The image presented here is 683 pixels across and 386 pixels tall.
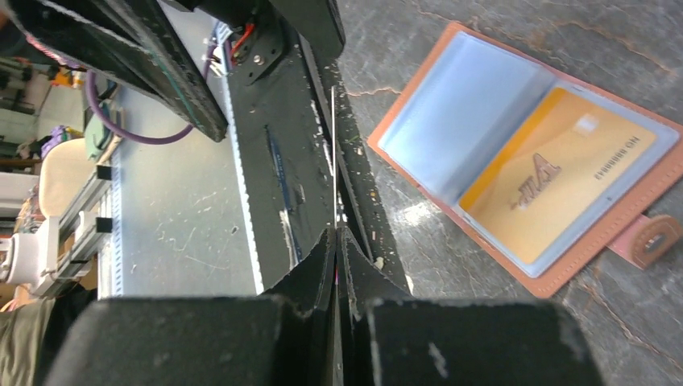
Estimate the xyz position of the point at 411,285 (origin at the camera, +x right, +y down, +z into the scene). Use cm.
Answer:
(4.9, 6.3, 23.9)

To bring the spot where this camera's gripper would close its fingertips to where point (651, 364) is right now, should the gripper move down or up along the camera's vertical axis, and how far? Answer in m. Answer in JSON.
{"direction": "down", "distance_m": 0.061}

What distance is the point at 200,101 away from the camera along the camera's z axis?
0.407ft

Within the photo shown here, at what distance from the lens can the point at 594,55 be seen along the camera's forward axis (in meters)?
0.187

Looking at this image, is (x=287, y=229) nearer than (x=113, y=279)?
Yes

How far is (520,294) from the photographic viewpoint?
0.195 metres

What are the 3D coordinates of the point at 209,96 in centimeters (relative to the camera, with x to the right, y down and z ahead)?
(-4.7, -3.6, 12.5)

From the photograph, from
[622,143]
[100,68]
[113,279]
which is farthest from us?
[113,279]

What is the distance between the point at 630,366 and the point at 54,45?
0.279m

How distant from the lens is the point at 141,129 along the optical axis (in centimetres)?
59.4

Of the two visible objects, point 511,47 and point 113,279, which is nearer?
point 511,47

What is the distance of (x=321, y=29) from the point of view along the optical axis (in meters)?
0.160

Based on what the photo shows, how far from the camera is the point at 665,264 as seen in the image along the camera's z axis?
0.158m

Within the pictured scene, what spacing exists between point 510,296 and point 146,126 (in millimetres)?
597

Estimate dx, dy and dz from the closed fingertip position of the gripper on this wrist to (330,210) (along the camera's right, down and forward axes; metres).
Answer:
(-0.007, -0.004, 0.146)

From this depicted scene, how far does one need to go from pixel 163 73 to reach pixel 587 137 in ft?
0.654

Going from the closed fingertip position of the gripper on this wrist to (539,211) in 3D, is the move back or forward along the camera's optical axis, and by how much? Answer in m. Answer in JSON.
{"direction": "forward", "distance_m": 0.038}

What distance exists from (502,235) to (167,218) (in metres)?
0.444

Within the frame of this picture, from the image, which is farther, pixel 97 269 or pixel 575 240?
pixel 97 269

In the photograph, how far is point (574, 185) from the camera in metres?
0.179

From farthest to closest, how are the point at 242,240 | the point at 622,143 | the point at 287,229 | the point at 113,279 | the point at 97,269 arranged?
the point at 97,269
the point at 113,279
the point at 242,240
the point at 287,229
the point at 622,143

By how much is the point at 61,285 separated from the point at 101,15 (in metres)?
0.858

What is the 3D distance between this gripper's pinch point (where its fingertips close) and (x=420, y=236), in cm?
10.6

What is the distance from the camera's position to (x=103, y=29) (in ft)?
0.398

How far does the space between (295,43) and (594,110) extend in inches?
10.74

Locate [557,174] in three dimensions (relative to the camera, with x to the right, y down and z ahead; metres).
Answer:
(0.116, -0.010, 0.184)

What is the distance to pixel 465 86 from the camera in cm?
22.1
